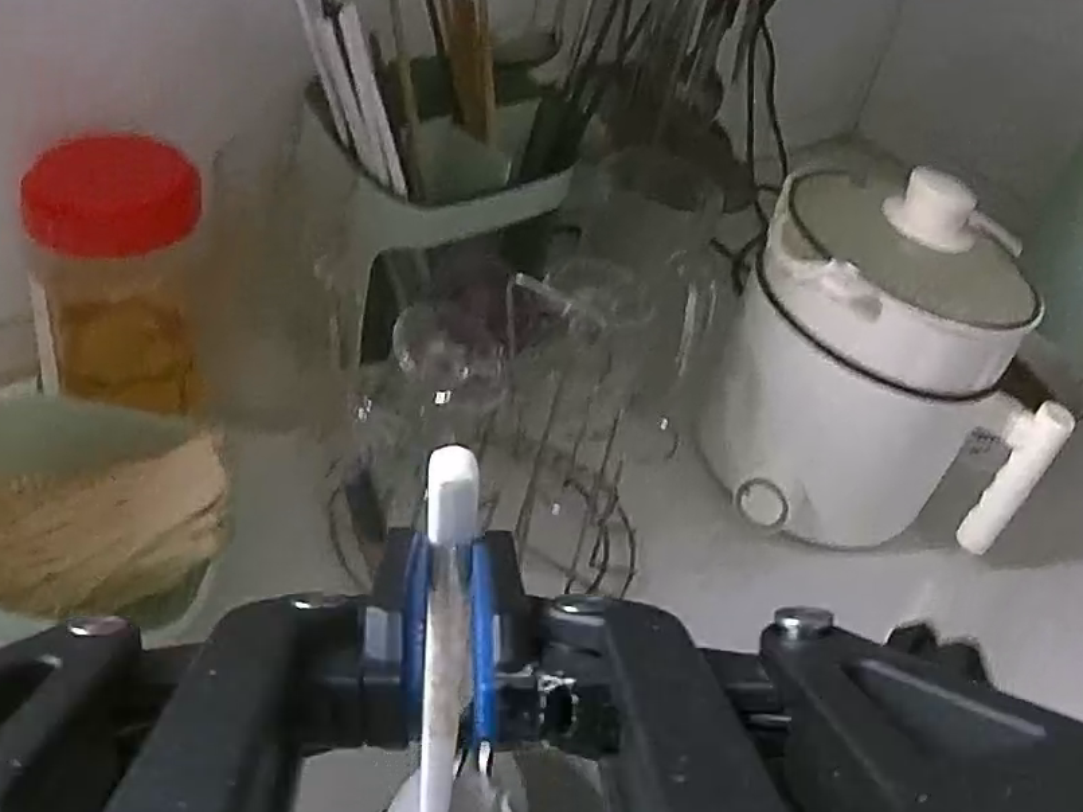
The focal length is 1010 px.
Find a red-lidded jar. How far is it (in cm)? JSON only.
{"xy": [105, 206], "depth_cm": 45.4}
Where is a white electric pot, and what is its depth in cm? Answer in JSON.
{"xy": [822, 449], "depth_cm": 55.0}
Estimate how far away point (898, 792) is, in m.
0.06
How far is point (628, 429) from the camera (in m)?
0.66
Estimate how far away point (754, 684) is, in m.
0.09
